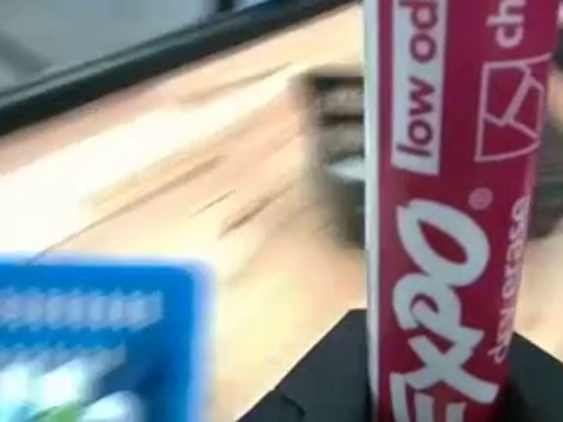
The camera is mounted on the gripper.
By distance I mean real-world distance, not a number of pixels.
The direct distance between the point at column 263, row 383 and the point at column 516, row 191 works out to 22.1 cm.
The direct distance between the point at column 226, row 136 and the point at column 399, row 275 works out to 35.5 cm.
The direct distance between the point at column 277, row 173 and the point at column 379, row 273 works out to 32.1 cm.
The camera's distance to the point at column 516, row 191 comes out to 6.0 cm.
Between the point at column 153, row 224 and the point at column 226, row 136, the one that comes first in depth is the point at column 153, row 224.
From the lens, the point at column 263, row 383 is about 26.5 cm away.
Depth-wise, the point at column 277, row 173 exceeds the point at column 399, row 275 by 32.2 cm.
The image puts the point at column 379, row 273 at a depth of 6.7 cm.
